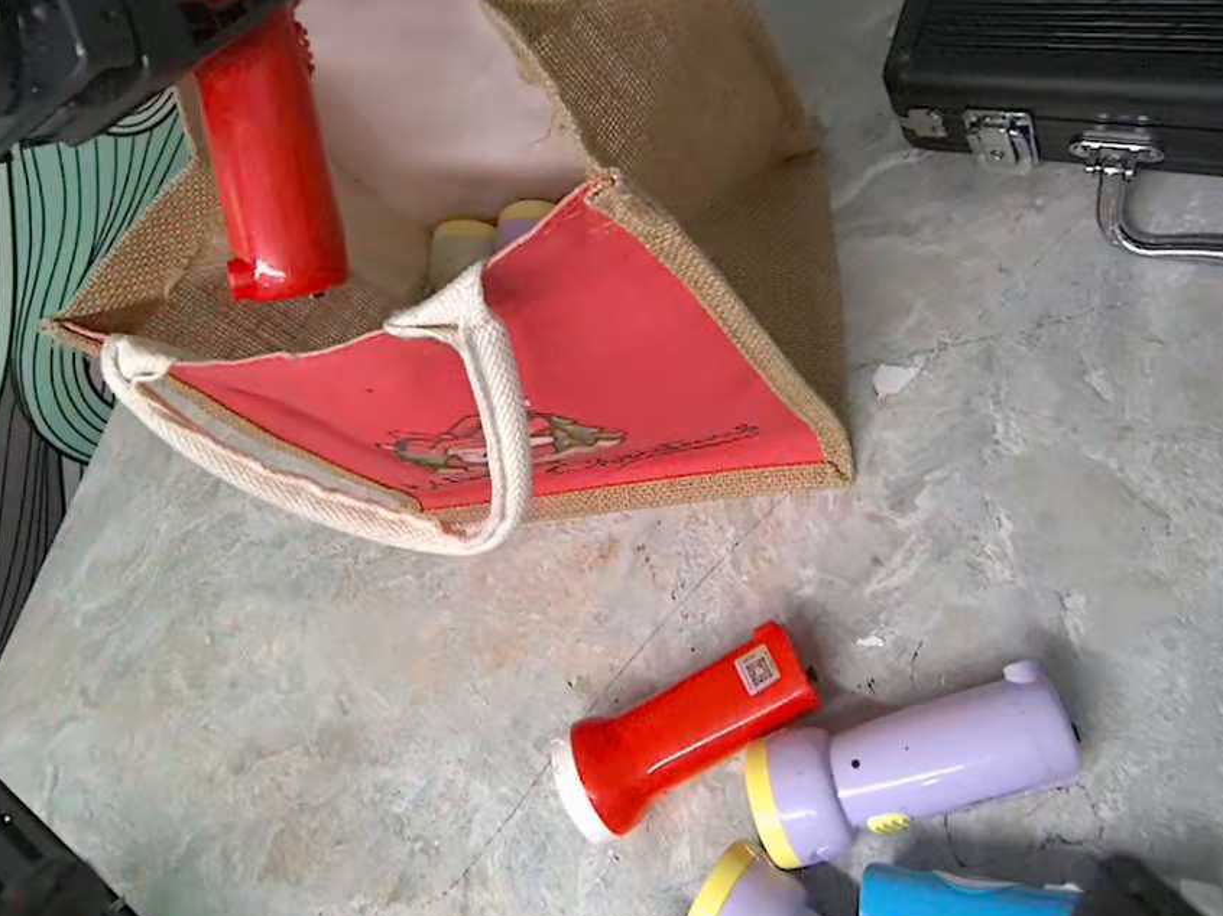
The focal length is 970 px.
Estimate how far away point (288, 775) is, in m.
0.541
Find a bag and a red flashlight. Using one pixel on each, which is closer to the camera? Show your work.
Bag: pixel (534, 29), depth ≈ 34.3 cm
Red flashlight: pixel (620, 757), depth ≈ 42.4 cm
Compare the depths: 34.3 < 42.4
Answer: bag
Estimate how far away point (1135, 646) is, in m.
0.377
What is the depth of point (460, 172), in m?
0.549
